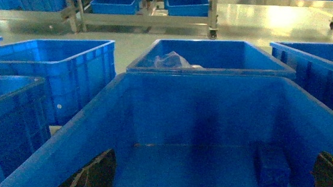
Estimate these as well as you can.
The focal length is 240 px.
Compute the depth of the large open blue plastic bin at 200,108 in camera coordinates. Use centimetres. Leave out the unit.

49.0

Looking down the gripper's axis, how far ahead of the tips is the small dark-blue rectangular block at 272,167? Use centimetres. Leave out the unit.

20.6

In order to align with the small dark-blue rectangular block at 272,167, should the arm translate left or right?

right

